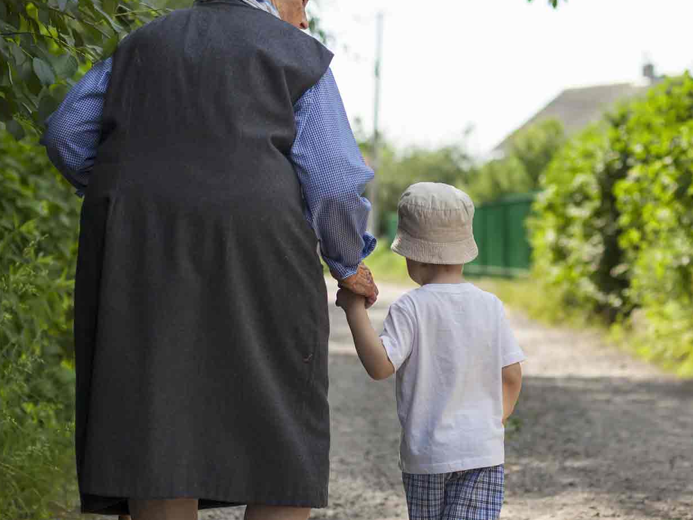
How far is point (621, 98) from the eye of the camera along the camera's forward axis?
1595 cm

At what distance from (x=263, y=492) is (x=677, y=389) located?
7126 mm

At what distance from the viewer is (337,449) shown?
7290 millimetres

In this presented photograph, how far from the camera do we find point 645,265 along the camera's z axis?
12620 mm

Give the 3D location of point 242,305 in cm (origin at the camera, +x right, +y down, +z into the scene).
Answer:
(-24, 11, 294)

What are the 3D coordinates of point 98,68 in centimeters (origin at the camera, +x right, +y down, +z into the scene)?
(-64, -49, 321)

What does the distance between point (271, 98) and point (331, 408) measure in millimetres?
6129

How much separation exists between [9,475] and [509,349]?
6.59 ft

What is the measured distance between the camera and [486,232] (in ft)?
97.6

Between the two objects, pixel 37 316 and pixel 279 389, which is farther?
pixel 37 316

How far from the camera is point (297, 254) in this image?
3018 millimetres

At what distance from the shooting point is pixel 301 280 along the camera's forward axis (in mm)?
3024

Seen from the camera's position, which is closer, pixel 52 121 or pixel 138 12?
pixel 52 121

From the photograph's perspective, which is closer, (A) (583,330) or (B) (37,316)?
(B) (37,316)

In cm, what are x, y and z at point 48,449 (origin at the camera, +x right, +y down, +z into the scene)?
(-116, 74, 486)

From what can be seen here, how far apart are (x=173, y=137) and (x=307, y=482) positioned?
0.89 meters

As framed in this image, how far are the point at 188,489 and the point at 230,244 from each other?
58cm

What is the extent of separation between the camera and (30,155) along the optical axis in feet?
20.3

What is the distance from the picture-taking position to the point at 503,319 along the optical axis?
3.44 metres

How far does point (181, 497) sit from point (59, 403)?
2849 millimetres

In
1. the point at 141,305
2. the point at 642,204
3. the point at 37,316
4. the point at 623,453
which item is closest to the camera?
the point at 141,305

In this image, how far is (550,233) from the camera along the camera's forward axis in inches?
686

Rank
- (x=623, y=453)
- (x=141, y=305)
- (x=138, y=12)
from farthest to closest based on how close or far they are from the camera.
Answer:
1. (x=623, y=453)
2. (x=138, y=12)
3. (x=141, y=305)
